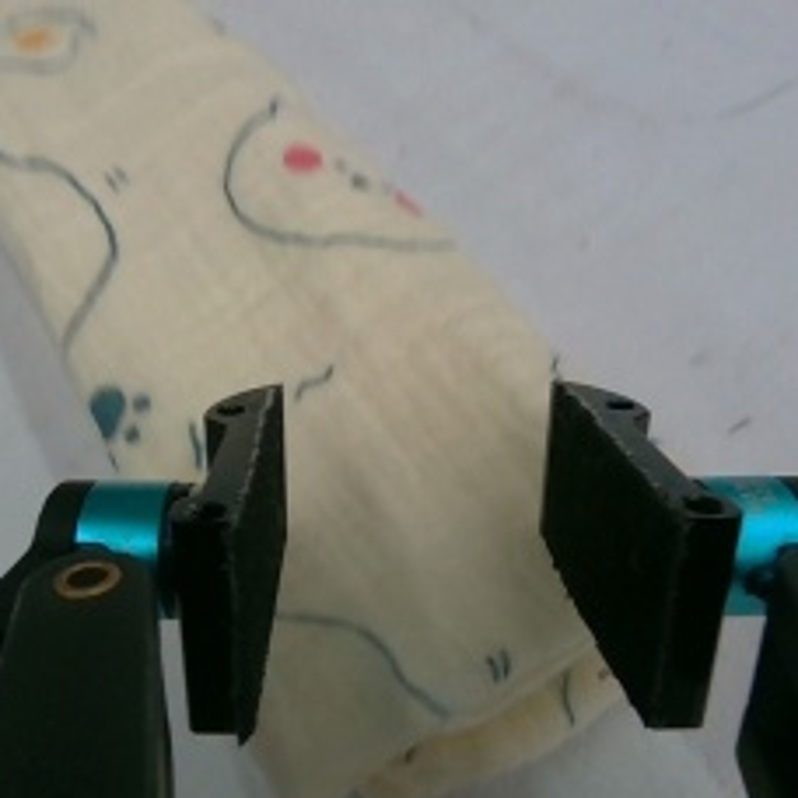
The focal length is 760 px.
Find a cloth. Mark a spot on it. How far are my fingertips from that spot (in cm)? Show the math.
Where the fingertips would meet: at (398, 463), depth ~ 11.2 cm
Cloth: at (239, 267), depth ~ 13.2 cm
Forward = object depth - fingertip depth = 13.2 - 11.2 = 2.0 cm
Right of the fingertips ~ -2.6 cm
Down from the fingertips ~ -3.3 cm
Straight-line distance = sqrt(forward**2 + right**2 + down**2) = sqrt(2.0**2 + (-2.6)**2 + (-3.3)**2) = 4.7 cm
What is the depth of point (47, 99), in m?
0.180
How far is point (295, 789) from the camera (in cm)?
9.2
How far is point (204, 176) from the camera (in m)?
0.151
